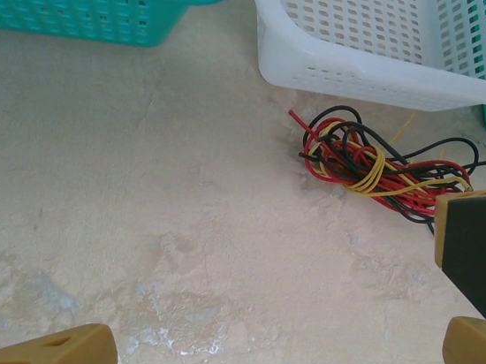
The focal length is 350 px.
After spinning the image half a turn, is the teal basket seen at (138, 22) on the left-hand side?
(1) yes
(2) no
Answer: 2
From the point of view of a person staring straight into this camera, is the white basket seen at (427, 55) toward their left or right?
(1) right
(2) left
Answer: 2
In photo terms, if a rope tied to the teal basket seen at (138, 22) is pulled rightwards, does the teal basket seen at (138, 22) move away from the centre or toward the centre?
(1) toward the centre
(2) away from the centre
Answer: 1
